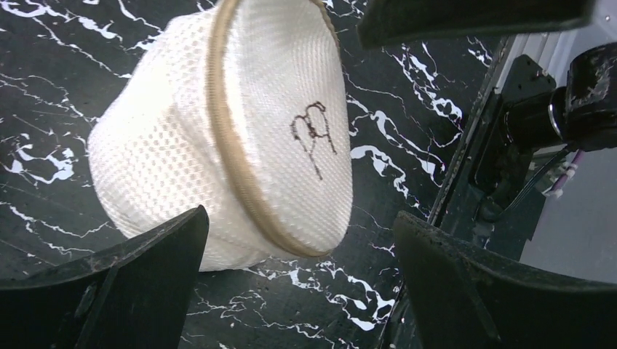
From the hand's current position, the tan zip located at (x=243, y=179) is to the left.
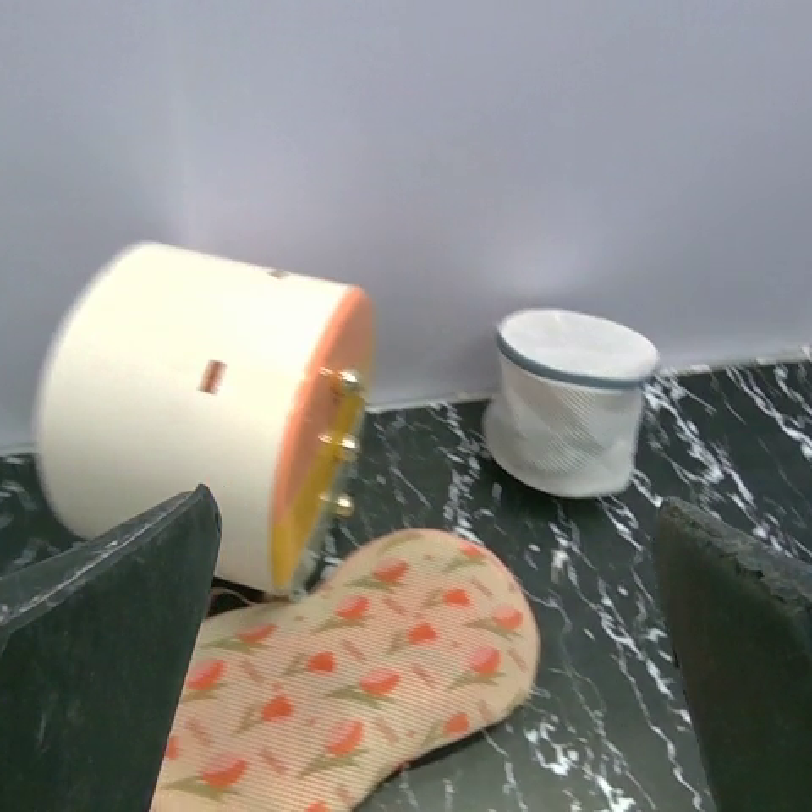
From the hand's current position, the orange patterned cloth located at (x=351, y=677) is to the left.
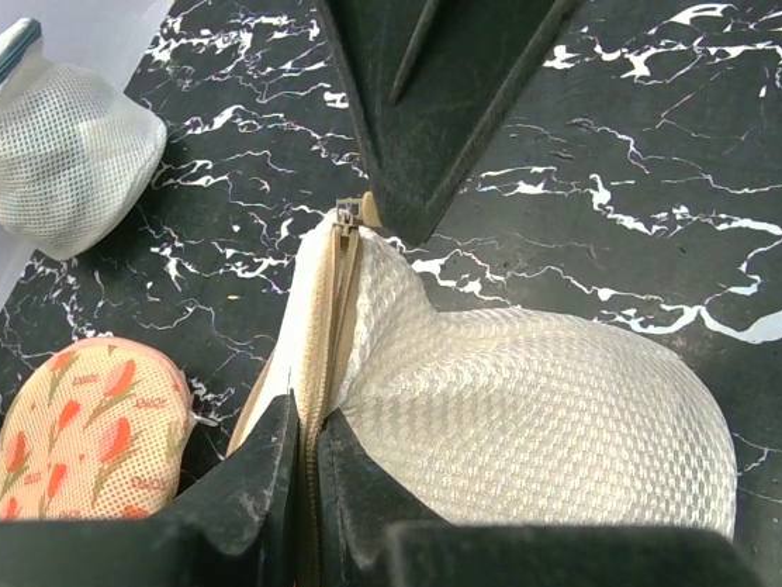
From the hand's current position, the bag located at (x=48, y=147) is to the left.
